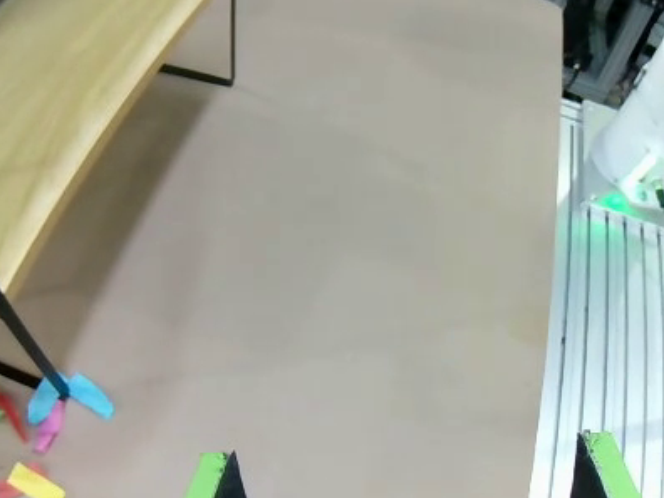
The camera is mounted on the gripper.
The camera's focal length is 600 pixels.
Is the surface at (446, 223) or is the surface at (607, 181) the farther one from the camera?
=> surface at (607, 181)
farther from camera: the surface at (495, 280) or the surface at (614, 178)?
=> surface at (614, 178)
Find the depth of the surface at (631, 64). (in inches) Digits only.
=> 87.6
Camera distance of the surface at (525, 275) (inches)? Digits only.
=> 23.2
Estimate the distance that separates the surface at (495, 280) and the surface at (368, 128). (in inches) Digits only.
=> 9.1
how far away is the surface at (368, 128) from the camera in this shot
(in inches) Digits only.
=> 26.9
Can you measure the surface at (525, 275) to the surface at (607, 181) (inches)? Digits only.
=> 15.4
